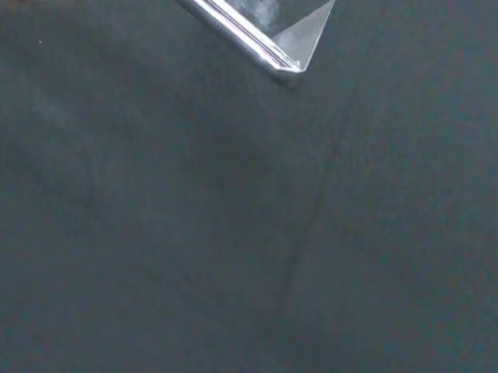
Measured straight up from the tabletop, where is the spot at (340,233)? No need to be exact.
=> 0 cm
